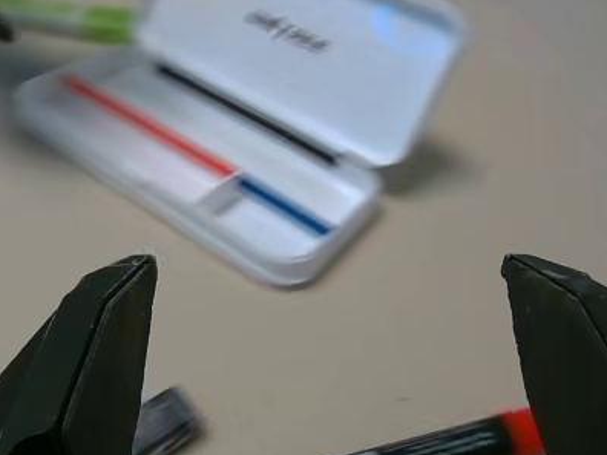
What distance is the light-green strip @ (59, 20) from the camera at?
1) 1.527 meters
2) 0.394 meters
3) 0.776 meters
2
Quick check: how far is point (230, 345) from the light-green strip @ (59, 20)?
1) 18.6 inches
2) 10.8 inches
2
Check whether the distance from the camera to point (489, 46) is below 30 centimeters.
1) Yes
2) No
2
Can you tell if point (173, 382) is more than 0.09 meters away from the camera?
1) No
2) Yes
2
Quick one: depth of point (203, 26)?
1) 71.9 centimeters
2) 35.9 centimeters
2
